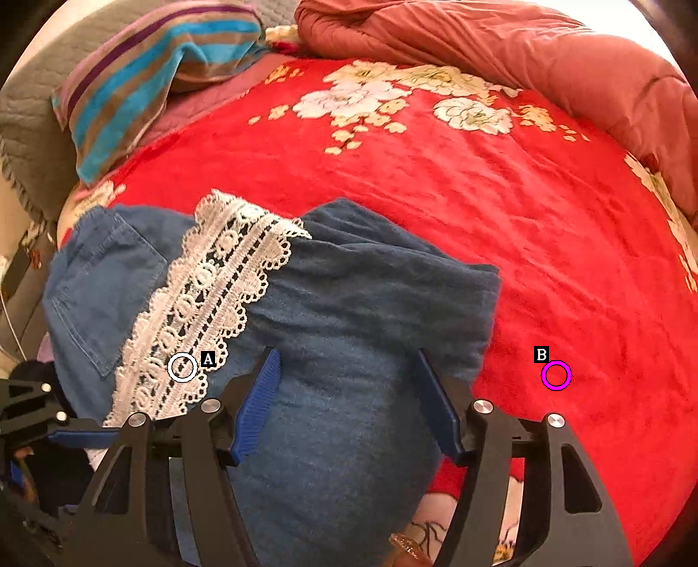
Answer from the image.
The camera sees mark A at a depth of 4.3in.
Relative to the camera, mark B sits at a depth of 4.0in.
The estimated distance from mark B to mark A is 7.5in.
